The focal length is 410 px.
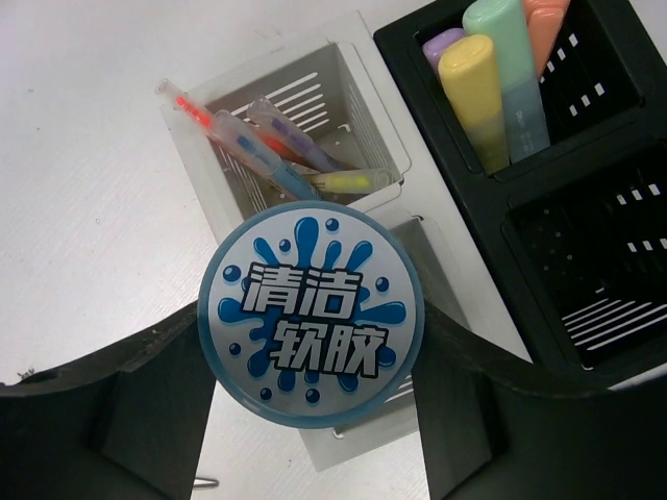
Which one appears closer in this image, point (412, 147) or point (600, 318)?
point (412, 147)

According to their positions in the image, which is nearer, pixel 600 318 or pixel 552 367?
pixel 552 367

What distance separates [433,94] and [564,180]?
6.8 cm

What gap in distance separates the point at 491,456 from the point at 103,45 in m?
0.406

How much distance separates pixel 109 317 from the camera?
328 millimetres

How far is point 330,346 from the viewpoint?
112 millimetres

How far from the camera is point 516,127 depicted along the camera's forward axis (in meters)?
0.216

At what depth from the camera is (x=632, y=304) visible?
8.58 inches

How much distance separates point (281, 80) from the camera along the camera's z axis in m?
0.194

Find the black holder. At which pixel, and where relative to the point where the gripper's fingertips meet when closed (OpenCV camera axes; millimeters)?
[625, 135], offset (133, -69, 23)

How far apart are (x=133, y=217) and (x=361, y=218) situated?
27.6cm

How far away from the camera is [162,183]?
1.077 ft

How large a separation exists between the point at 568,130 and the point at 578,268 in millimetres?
95

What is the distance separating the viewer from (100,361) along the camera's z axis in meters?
0.083

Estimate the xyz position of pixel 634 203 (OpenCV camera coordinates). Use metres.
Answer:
(0.158, -0.027, 0.208)

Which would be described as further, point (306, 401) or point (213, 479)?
point (213, 479)

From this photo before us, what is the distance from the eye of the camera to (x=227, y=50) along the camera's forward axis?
0.328 metres

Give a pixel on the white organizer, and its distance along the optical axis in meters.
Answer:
(344,73), 0.193 meters

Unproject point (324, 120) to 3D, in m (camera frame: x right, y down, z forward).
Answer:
(-0.003, -0.078, 0.232)
